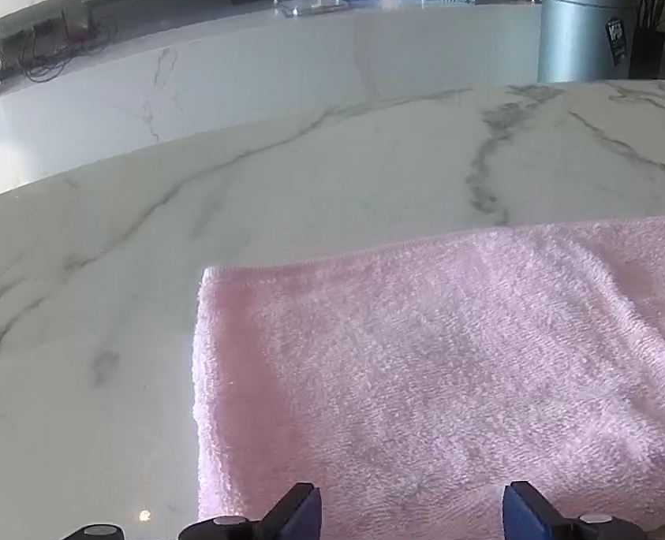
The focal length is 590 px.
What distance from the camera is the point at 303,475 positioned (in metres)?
0.18

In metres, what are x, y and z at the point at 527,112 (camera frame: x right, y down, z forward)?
(0.156, -0.134, 0.460)

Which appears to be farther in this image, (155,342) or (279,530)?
(155,342)

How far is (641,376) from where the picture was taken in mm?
179

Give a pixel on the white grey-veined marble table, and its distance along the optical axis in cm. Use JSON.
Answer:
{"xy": [88, 273], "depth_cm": 32.6}

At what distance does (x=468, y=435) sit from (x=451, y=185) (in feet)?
0.69

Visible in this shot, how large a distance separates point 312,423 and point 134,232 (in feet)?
0.70

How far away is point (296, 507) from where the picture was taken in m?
0.12

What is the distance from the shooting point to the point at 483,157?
391 mm

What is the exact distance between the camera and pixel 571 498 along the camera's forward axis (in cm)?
14.7

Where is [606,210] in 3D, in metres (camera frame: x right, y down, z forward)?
(0.161, -0.040, 0.325)

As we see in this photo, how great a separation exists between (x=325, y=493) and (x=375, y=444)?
24mm

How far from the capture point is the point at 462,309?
235mm

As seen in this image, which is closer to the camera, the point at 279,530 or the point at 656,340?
the point at 279,530

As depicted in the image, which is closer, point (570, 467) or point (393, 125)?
point (570, 467)

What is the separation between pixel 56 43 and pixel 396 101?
51.78 inches

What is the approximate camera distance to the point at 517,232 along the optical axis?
0.865 feet

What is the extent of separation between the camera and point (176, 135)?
1.40m
